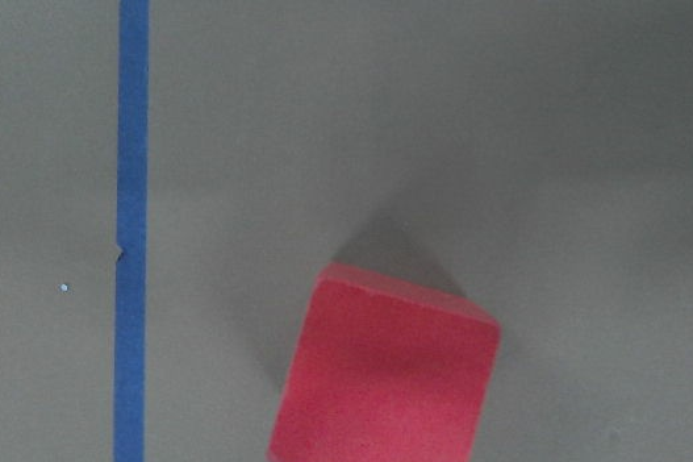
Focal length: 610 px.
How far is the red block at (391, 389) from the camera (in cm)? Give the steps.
Real size ≈ 5.0 cm
Edges: (293, 361), (478, 414)
Size in pixels = √((478 − 293)² + (414 − 361)²) = 192 px
Depth = focal length × real size ÷ size in pixels = 610 × 5.0 ÷ 192 = 15.9 cm
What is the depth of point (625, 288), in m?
0.207
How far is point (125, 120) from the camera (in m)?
0.208
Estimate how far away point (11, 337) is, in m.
0.204
